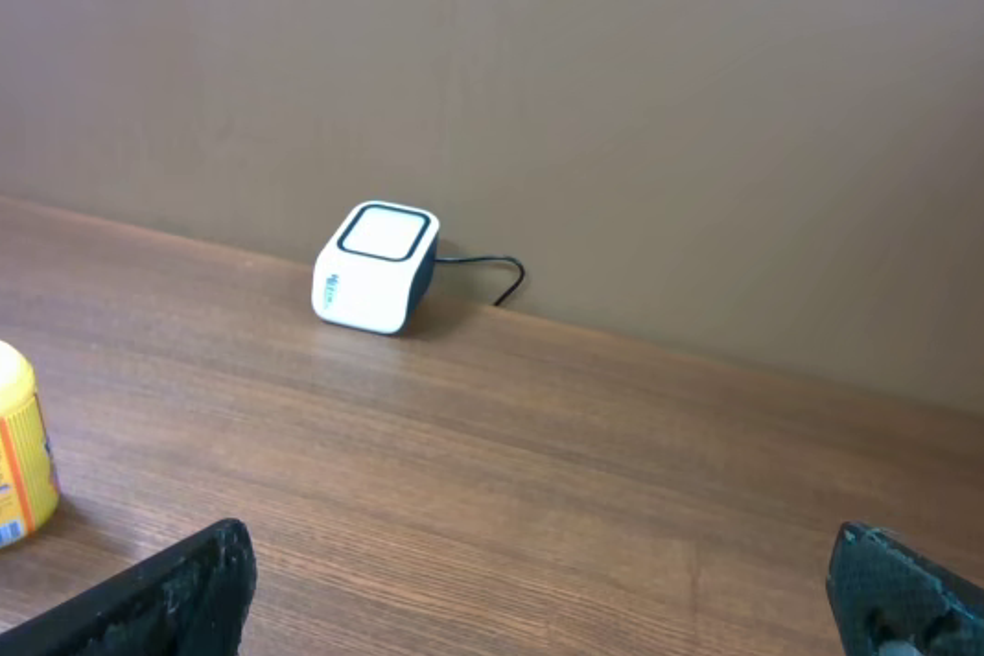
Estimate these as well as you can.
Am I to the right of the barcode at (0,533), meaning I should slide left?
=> Yes.
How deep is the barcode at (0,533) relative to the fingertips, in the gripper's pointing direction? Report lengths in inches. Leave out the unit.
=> 5.5
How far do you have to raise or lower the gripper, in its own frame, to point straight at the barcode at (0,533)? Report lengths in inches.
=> down 5.2
